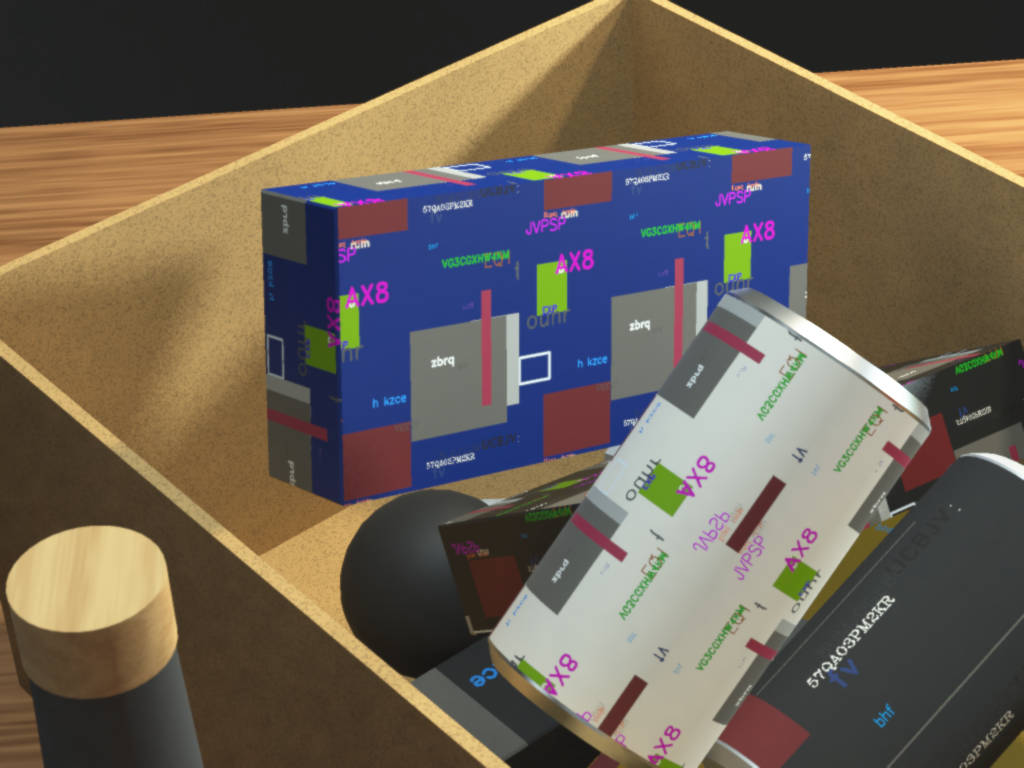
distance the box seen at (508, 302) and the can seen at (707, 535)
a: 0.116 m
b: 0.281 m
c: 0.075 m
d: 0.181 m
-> a
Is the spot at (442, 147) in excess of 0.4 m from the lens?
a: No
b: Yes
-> b
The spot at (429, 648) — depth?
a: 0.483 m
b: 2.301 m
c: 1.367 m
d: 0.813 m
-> d
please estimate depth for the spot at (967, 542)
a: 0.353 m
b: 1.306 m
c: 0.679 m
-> c
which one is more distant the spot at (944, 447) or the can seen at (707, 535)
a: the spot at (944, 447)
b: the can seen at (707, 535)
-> a
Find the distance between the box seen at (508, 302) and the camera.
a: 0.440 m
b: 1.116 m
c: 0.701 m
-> c
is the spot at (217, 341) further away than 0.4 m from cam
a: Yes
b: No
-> a
